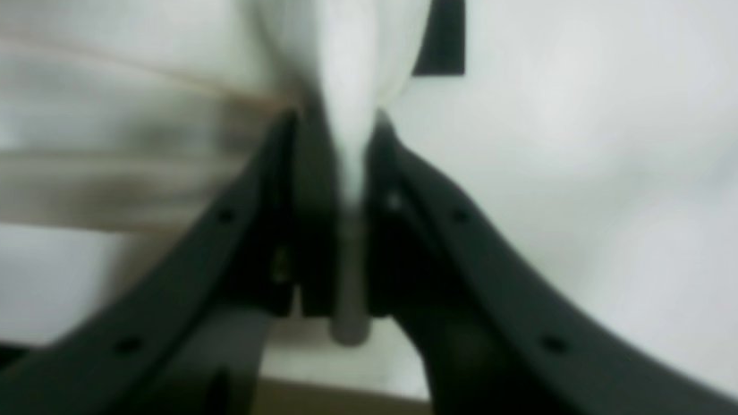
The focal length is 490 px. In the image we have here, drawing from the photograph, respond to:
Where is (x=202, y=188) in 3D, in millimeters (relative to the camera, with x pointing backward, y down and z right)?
(-129, -5, -45)

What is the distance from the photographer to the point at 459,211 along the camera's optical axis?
8.6 cm

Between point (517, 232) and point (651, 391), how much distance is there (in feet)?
0.287

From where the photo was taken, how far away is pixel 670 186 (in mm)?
139

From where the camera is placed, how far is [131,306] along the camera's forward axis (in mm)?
65

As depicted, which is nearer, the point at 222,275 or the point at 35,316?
the point at 222,275

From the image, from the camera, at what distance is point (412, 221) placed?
8.7 centimetres

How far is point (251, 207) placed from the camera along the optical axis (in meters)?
0.086

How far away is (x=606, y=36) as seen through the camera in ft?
0.412

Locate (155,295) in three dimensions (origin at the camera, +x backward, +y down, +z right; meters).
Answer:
(-0.067, 0.012, -0.029)

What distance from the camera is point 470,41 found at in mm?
125

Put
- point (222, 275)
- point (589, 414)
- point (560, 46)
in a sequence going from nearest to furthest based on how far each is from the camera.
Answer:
point (589, 414), point (222, 275), point (560, 46)

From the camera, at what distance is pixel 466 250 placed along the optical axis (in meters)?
0.076

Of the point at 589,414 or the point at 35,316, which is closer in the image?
the point at 589,414

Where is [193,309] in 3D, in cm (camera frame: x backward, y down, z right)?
(-6.4, 1.3, -2.3)

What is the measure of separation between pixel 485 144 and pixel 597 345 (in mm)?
80

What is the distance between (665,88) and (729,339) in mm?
80

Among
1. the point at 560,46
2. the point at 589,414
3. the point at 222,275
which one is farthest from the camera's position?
the point at 560,46

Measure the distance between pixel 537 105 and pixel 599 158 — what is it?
0.92 inches

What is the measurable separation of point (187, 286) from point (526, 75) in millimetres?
101

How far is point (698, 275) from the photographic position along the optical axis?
14.7 centimetres

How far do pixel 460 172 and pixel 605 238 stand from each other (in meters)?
0.046

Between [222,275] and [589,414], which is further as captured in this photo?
[222,275]
